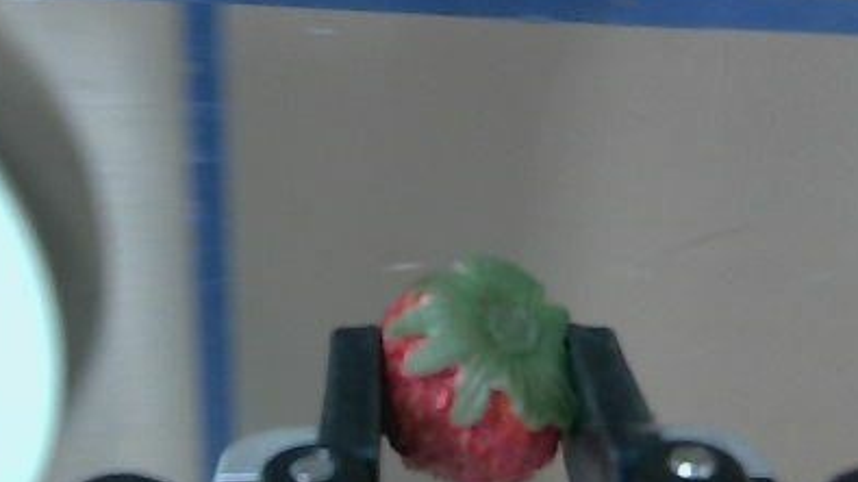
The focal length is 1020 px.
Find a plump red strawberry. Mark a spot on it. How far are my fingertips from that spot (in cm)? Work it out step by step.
Where the fingertips would meet: at (474, 388), depth ≈ 15.9 cm
Plump red strawberry: at (478, 385), depth ≈ 13.7 cm
Forward = object depth − fingertip depth = 13.7 − 15.9 = -2.2 cm
Right of the fingertips ≈ -0.1 cm
Down from the fingertips ≈ -0.6 cm
Distance = √(forward² + right² + down²) = √((-2.2)² + (-0.1)² + (-0.6)²) = 2.3 cm
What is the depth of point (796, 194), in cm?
26.1
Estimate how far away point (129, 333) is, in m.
0.271
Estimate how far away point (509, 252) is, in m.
0.265
